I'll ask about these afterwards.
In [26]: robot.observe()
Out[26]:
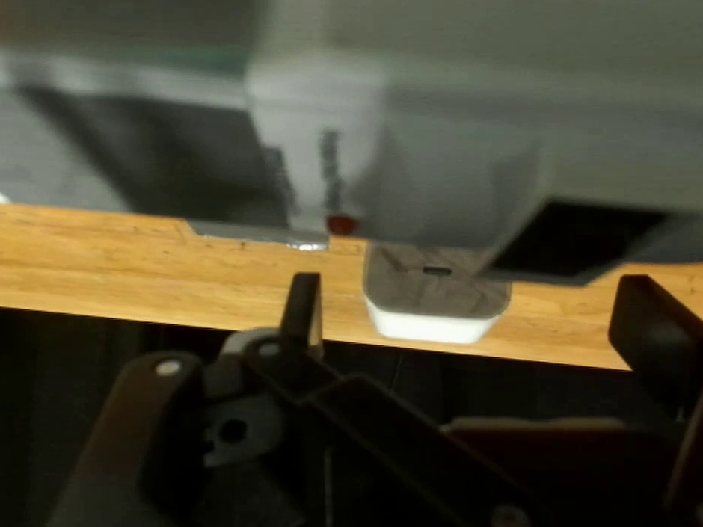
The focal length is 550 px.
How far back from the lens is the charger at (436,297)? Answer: It's 15.5 cm away.
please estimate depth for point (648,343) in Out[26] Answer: Around 13.6 cm.
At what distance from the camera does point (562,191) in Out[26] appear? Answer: Approximately 6.1 cm.
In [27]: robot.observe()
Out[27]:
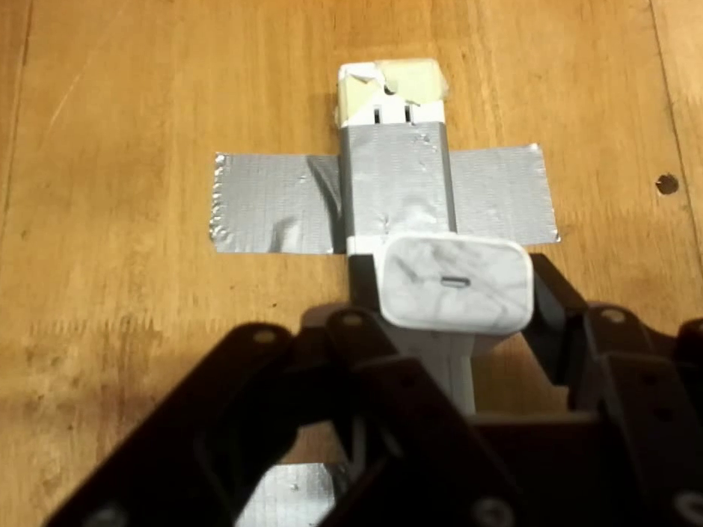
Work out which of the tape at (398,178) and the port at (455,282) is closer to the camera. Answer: The port is the nearer one.
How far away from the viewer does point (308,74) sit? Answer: About 27.4 cm from the camera.
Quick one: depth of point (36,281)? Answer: Somewhere near 25.2 cm.
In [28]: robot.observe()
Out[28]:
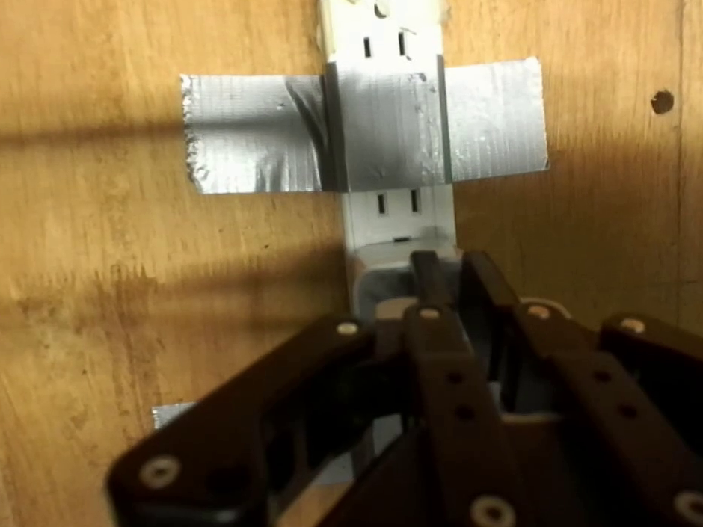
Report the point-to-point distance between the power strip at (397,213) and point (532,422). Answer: Looks like 13.4 cm.
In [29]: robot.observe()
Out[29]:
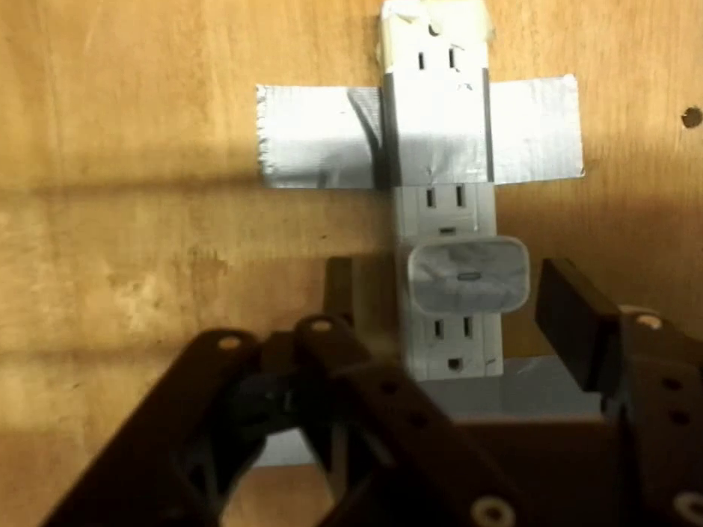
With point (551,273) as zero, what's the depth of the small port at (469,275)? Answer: By about 5.1 cm.
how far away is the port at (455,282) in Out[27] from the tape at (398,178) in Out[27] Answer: About 8.5 cm apart.
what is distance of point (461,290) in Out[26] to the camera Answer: Around 15.5 cm.
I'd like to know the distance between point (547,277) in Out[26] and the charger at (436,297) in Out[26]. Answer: 6.8 cm
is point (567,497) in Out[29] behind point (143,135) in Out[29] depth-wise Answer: No.
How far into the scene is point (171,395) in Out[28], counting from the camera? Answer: Estimated at 25.1 cm.
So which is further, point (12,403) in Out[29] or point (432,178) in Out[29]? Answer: Point (12,403) in Out[29] is the farther one.
